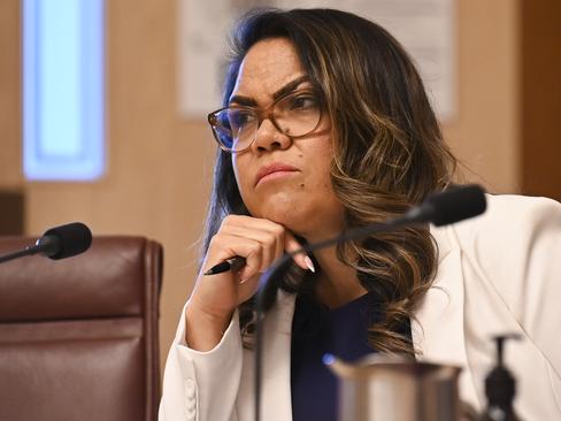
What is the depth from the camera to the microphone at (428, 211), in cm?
458.2
